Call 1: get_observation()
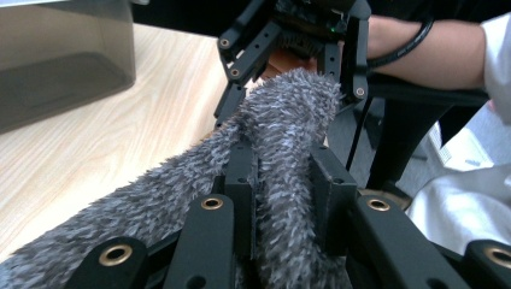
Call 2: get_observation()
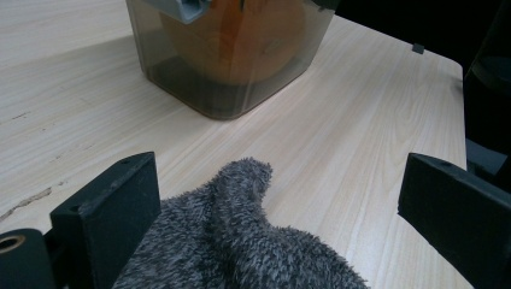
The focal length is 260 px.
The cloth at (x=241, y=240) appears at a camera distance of 12 cm.
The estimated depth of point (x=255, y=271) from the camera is 11 cm.
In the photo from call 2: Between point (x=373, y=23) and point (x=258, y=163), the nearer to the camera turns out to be point (x=258, y=163).
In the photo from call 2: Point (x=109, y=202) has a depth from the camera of 6 cm.
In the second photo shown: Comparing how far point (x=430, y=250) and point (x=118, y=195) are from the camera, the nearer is point (x=118, y=195).
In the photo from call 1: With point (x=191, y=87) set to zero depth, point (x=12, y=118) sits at -11 cm.
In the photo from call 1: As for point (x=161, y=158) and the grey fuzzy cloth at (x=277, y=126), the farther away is point (x=161, y=158).
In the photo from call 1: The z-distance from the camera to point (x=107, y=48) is 29 cm.
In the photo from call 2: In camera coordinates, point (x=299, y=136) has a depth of 25 cm.
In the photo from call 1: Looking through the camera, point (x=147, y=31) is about 47 cm away.
